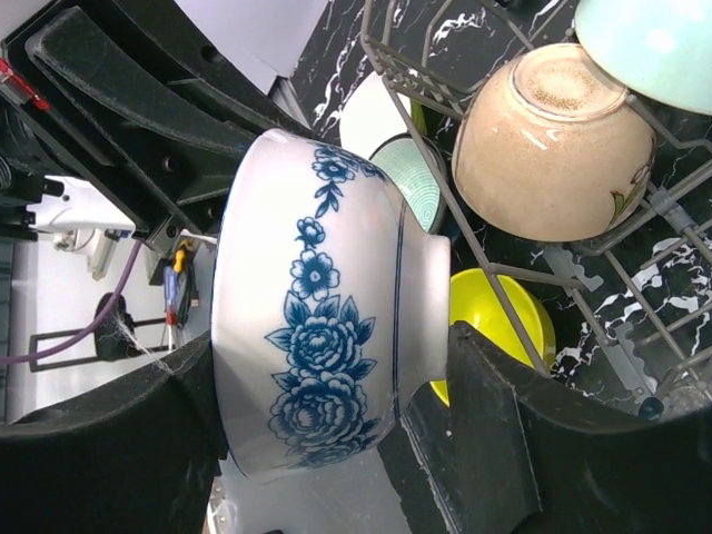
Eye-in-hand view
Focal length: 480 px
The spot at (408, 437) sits 48 centimeters from the camera.
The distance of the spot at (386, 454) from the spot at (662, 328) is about 30 centimeters.
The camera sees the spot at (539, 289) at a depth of 38 centimeters.
